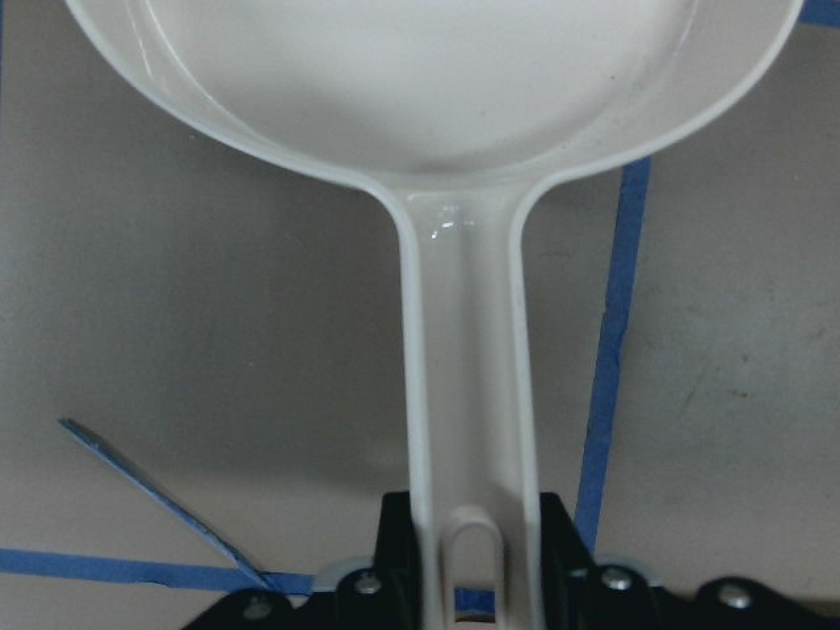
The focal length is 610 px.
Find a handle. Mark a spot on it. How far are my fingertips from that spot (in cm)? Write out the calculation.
Where the fingertips would meet: pixel (470, 535), depth: about 16.0 cm
Handle: pixel (467, 373), depth: about 14.8 cm
Ahead = object depth - fingertip depth = 14.8 - 16.0 = -1.2 cm
Right of the fingertips: about -0.2 cm
Down from the fingertips: about -4.4 cm
Total distance = sqrt(ahead^2 + right^2 + down^2) = sqrt((-1.2)^2 + (-0.2)^2 + (-4.4)^2) = 4.6 cm
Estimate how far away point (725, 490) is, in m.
0.243
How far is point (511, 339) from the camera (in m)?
0.145
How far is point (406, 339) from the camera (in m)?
0.145
